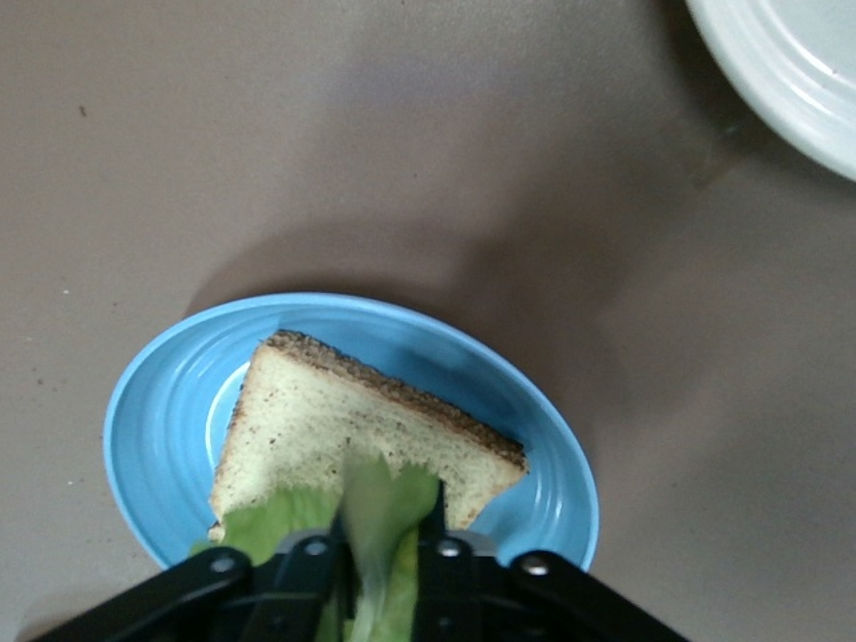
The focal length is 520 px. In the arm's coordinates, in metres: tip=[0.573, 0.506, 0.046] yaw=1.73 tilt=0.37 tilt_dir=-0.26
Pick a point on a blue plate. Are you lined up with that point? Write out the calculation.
Blue plate: at (174, 397)
Where the gripper would land: (413, 452)
Gap right in the image ≈ -0.098 m
Gap up in the image ≈ 0.010 m
Image right, in the arm's axes = (cos(yaw), sin(yaw)) = (cos(1.73), sin(1.73)) = (-0.159, 0.987)
Image up, in the arm's axes = (-sin(yaw), cos(yaw)) = (-0.987, -0.159)
Move = gap right · image right + gap up · image up = -0.098 · (-0.159, 0.987) + 0.010 · (-0.987, -0.159) = (0.006, -0.098) m
Goal = tip + move = (0.573, 0.506) + (0.006, -0.098) = (0.579, 0.408) m
Distance to move = √(0.006² + (-0.098)²) = 0.098 m
Lined up (within 0.02 m)? 0.098 ≥ 0.02, so no
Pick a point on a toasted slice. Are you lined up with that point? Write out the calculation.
Toasted slice: at (310, 404)
Where the gripper would land: (413, 452)
Gap right in the image ≈ -0.038 m
Gap up in the image ≈ 0.017 m
Image right, in the arm's axes = (cos(yaw), sin(yaw)) = (cos(1.73), sin(1.73)) = (-0.159, 0.987)
Image up, in the arm's axes = (-sin(yaw), cos(yaw)) = (-0.987, -0.159)
Move = gap right · image right + gap up · image up = -0.038 · (-0.159, 0.987) + 0.017 · (-0.987, -0.159) = (-0.011, -0.040) m
Goal = tip + move = (0.573, 0.506) + (-0.011, -0.040) = (0.562, 0.466) m
Distance to move = √((-0.011)² + (-0.040)²) = 0.041 m
Lined up (within 0.02 m)? 0.041 ≥ 0.02, so no
